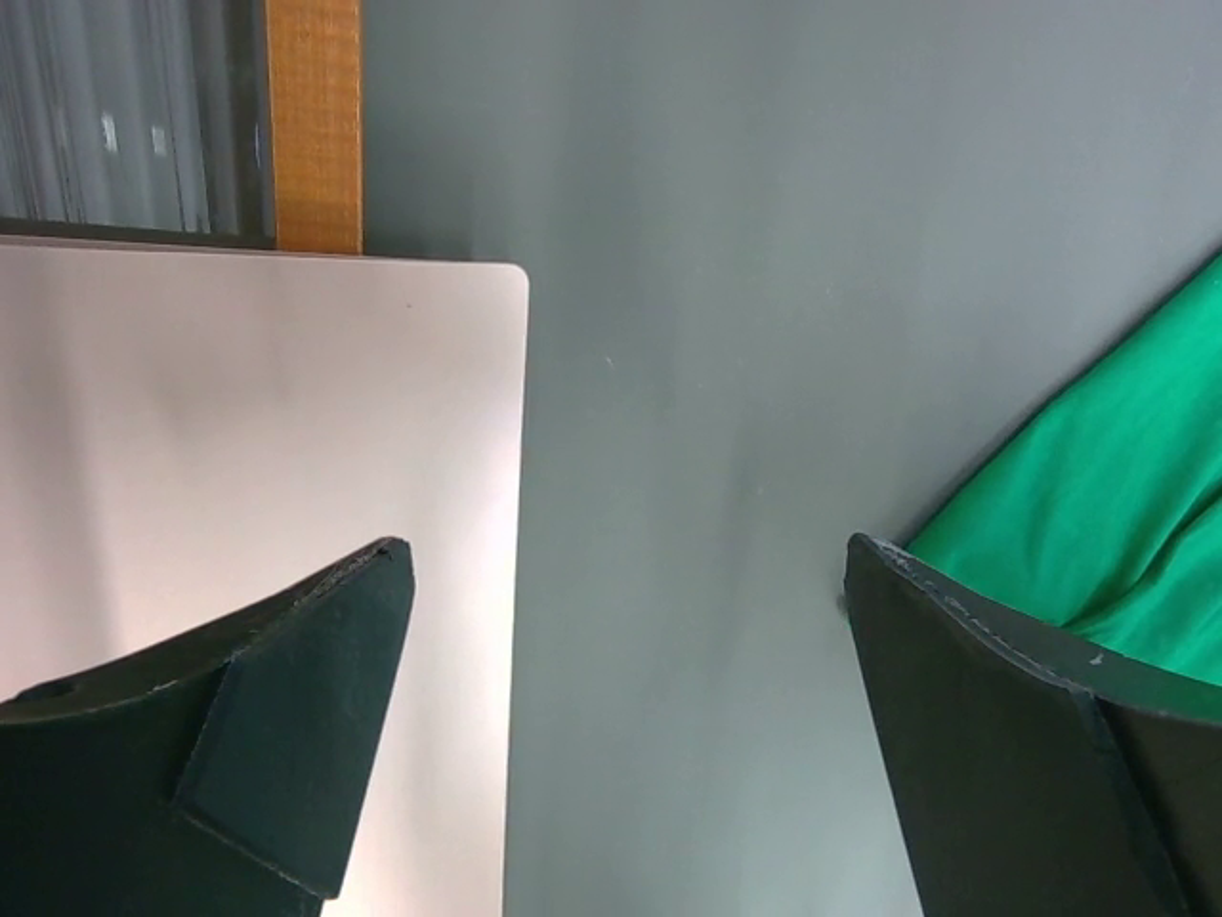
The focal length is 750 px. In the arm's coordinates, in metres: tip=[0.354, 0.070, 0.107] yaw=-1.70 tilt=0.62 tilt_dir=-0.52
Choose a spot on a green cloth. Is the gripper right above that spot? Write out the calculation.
Green cloth: at (1089, 526)
Spot straight below the gripper: (552, 437)
Offset right in the image ~ 0.216 m
Offset up in the image ~ -0.054 m
Image right, in the arm's axes = (cos(yaw), sin(yaw)) = (cos(-1.70), sin(-1.70)) = (-0.129, -0.992)
Image up, in the arm's axes = (-sin(yaw), cos(yaw)) = (0.992, -0.129)
Move = offset right * image right + offset up * image up = 0.216 * (-0.129, -0.992) + (-0.054) * (0.992, -0.129) = (-0.081, -0.207) m
New position = tip + move = (0.354, 0.070) + (-0.081, -0.207) = (0.273, -0.137) m
Distance to move = sqrt((-0.081)**2 + (-0.207)**2) = 0.222 m
Lined up (within 0.02 m)? 0.222 >= 0.02, so no
